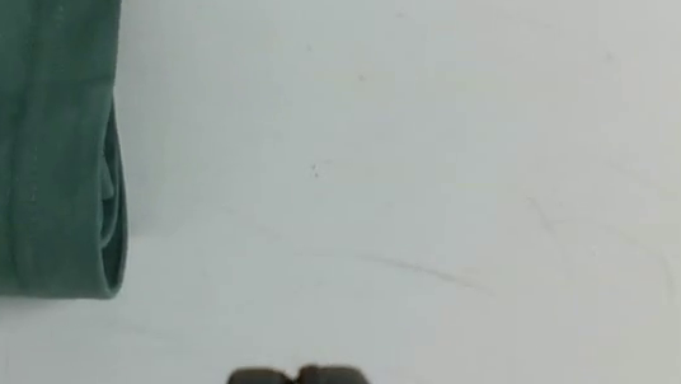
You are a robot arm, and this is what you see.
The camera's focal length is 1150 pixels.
Is the spot at pixel 122,4 nearer than 20 in to the camera or not?
(A) Yes (B) No
A
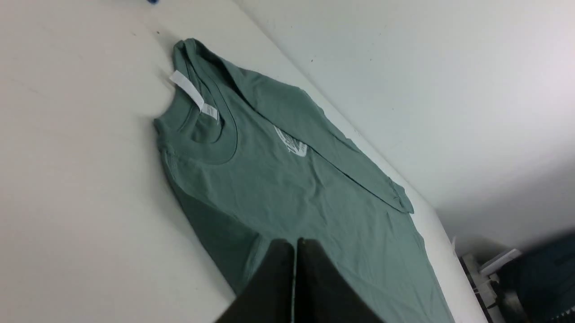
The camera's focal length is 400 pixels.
Is the spot at pixel 201,238 nearer than 6 in to the camera or not?
(A) Yes (B) No
B
